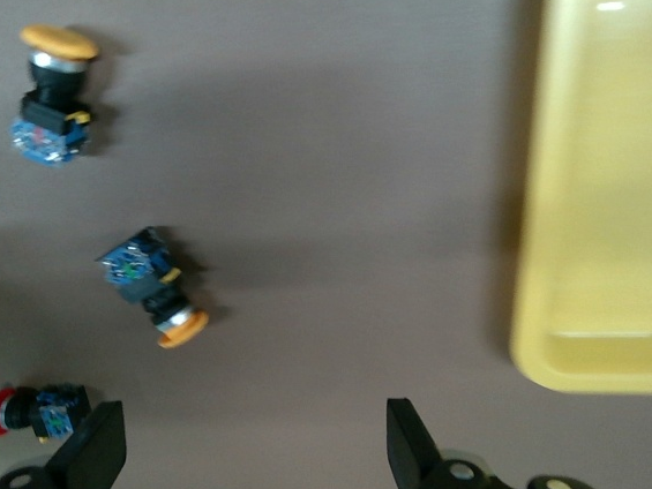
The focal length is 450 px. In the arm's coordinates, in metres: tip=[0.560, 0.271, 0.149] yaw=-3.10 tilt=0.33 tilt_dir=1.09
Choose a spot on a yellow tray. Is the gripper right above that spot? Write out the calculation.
Yellow tray: pixel (581, 338)
Going straight down, the gripper lands at: (304, 245)
Error right in the picture ≈ 0.187 m
Error up in the picture ≈ -0.058 m
Picture right, in the arm's axes = (cos(yaw), sin(yaw)) = (cos(-3.10), sin(-3.10)) = (-0.999, -0.042)
Picture up, in the arm's axes = (-sin(yaw), cos(yaw)) = (0.042, -0.999)
Move = error right × picture right + error up × picture up = 0.187 × (-0.999, -0.042) + (-0.058) × (0.042, -0.999) = (-0.189, 0.050) m
Target = tip + move = (0.560, 0.271) + (-0.189, 0.050) = (0.371, 0.321) m
Distance to move = √((-0.189)² + 0.050²) = 0.196 m
Lined up (within 0.02 m)? 0.196 ≥ 0.02, so no
